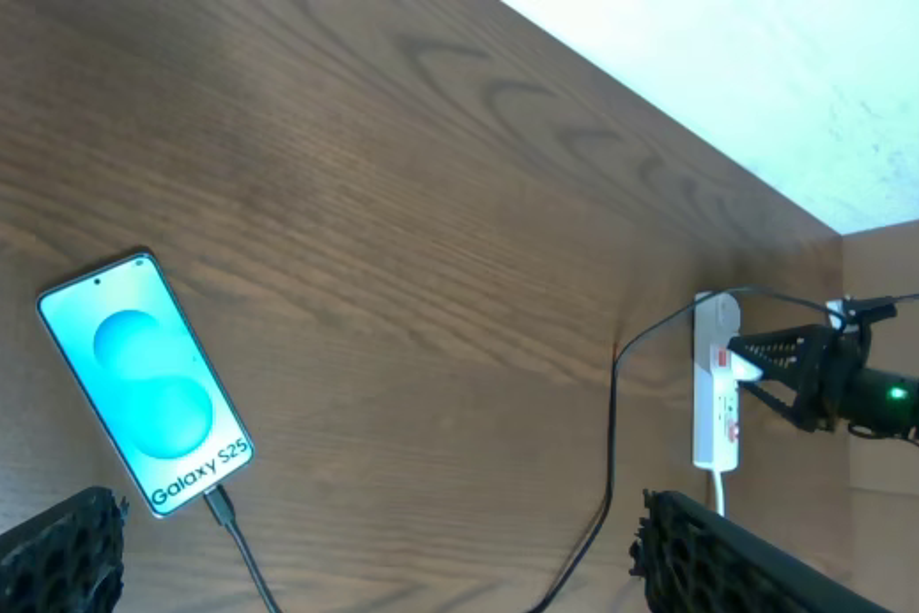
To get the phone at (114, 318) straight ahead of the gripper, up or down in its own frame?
down

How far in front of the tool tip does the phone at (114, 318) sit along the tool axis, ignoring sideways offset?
approximately 226mm

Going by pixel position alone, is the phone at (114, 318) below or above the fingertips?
above

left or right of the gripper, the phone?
left

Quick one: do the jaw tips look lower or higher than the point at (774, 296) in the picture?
lower

